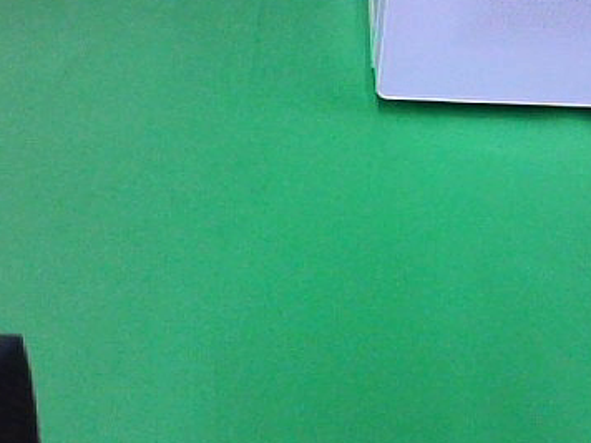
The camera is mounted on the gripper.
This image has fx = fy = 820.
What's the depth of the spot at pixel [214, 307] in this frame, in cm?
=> 44.6cm.
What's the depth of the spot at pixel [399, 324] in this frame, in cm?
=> 43.6cm.
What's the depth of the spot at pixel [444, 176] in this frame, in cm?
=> 50.3cm.
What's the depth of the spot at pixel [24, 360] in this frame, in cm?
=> 12.2cm.
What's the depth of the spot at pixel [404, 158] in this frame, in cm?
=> 51.4cm.
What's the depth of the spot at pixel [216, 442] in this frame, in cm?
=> 39.8cm.
